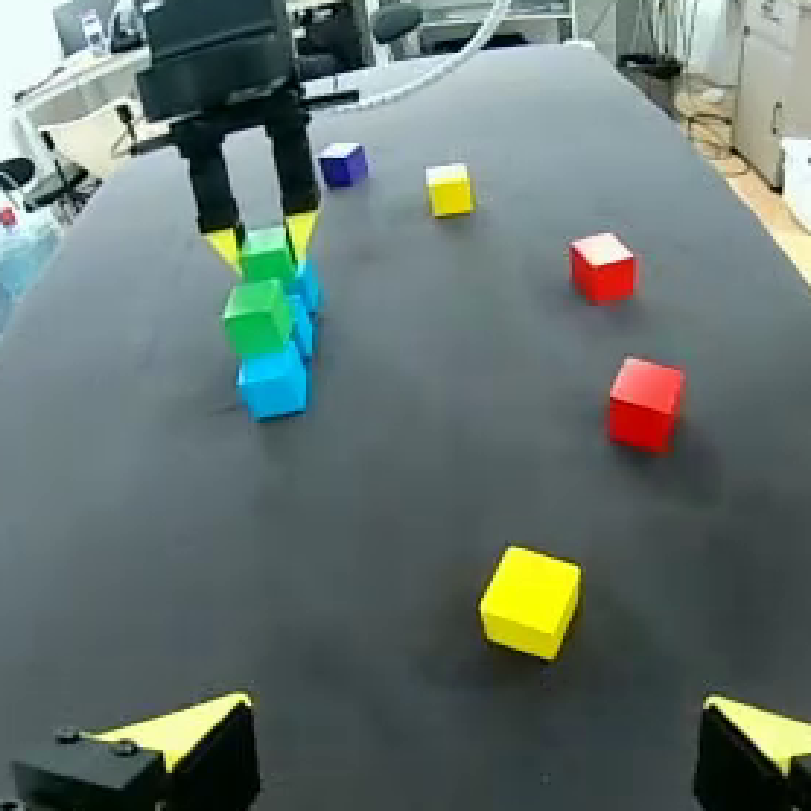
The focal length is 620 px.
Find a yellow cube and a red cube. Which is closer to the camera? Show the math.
Yellow cube: pixel (526, 608), depth: about 22.7 cm
Red cube: pixel (643, 398), depth: about 28.0 cm
Depths: 22.7 < 28.0
Closer to the camera: yellow cube
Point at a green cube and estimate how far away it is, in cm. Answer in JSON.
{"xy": [255, 307], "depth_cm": 30.6}
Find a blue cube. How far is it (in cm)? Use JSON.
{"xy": [275, 380], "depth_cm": 31.8}
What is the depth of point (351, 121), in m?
0.604
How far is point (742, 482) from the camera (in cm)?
28.3
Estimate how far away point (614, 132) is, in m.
0.519
